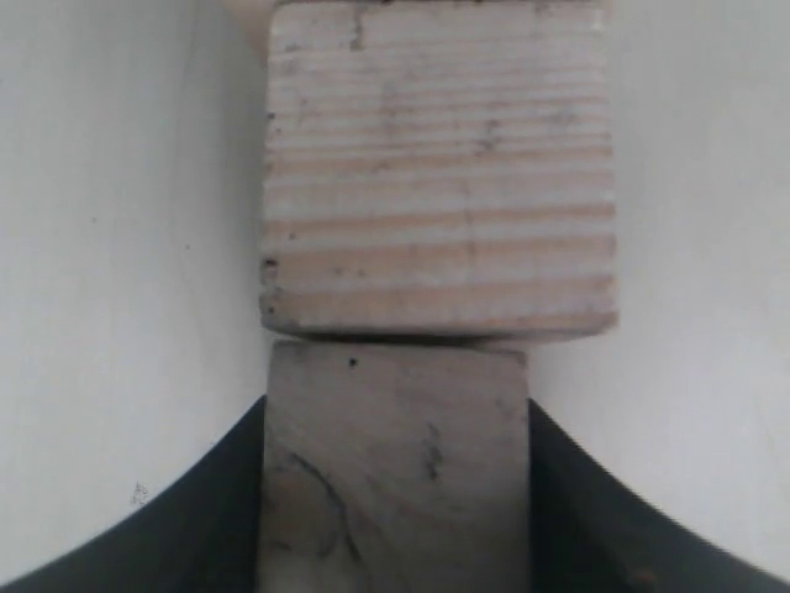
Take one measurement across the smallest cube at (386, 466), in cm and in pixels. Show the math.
Actual span ≈ 3.7 cm
Edges: (263, 466), (528, 466)
Apparent span = 528 - 263 = 265 px
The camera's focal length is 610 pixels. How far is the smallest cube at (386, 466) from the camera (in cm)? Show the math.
Distance = focal length * actual span / apparent span = 610 * 3.7 / 265 = 8.5 cm
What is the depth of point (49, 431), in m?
0.14
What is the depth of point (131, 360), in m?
0.14
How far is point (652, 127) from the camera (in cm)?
13.9
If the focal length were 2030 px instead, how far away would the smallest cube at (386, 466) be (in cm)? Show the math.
Distance = focal length * actual span / apparent span = 2030 * 3.7 / 265 = 28.3 cm
